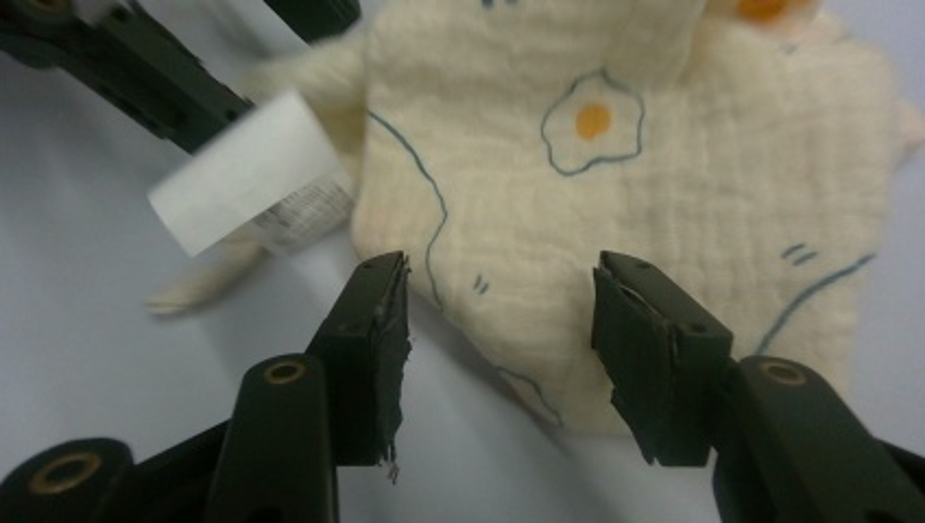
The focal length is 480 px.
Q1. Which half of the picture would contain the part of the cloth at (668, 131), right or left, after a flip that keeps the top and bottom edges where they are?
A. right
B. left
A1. B

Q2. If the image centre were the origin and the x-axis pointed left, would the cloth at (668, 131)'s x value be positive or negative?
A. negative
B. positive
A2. A

